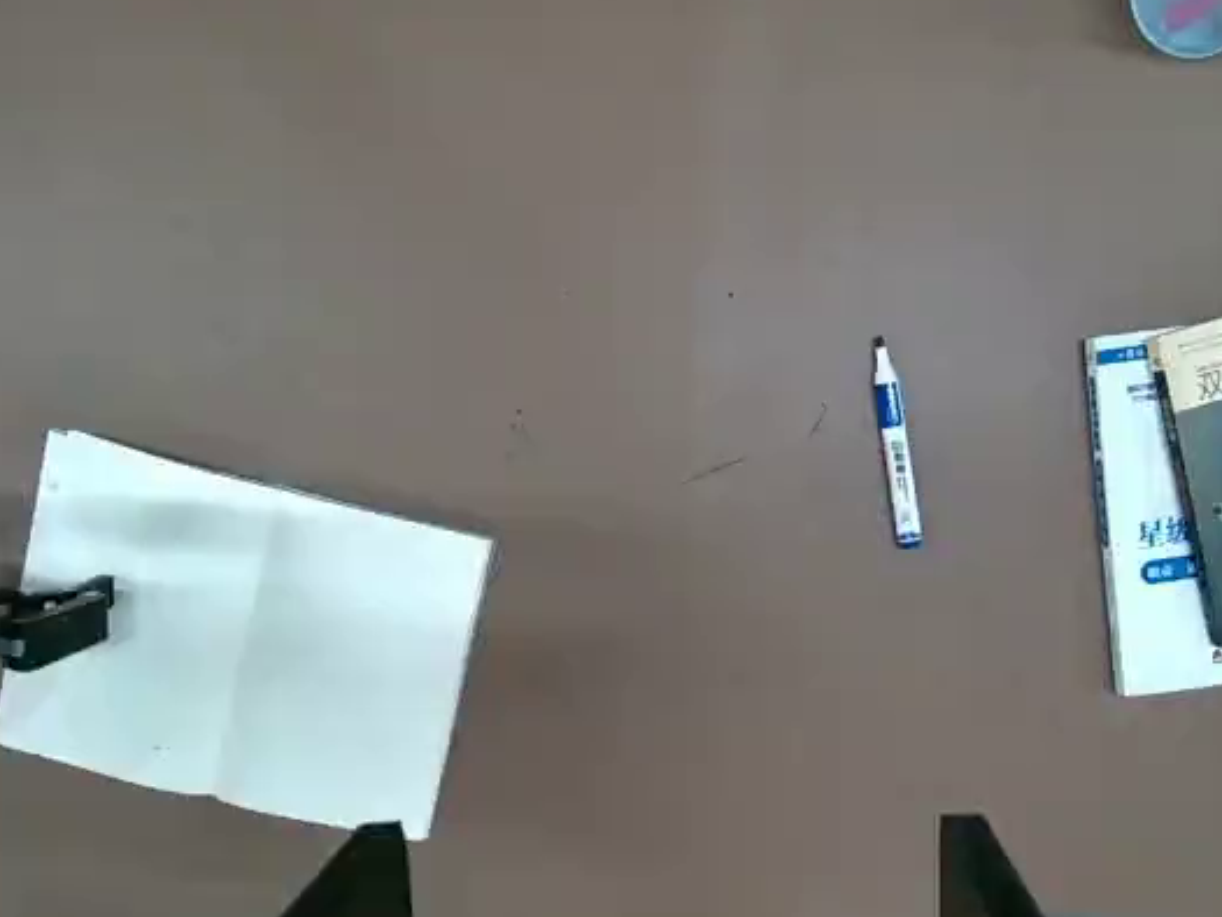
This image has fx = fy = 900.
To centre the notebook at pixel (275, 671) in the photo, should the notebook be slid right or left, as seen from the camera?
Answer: right
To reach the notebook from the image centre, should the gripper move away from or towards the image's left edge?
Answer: towards
